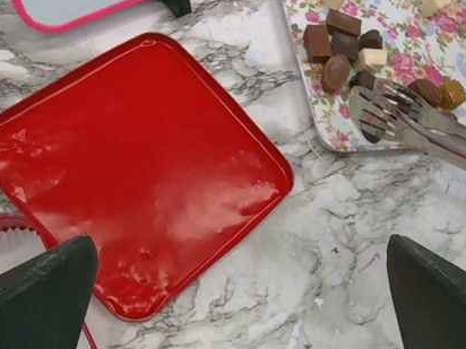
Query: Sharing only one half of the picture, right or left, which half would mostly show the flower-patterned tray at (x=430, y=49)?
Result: Right.
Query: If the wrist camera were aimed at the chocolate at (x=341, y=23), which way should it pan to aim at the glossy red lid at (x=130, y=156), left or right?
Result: Left.
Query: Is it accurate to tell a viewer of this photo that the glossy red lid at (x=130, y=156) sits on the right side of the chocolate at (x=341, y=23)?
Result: No.
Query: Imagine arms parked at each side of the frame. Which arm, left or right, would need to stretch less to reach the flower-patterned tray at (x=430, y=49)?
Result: Right.
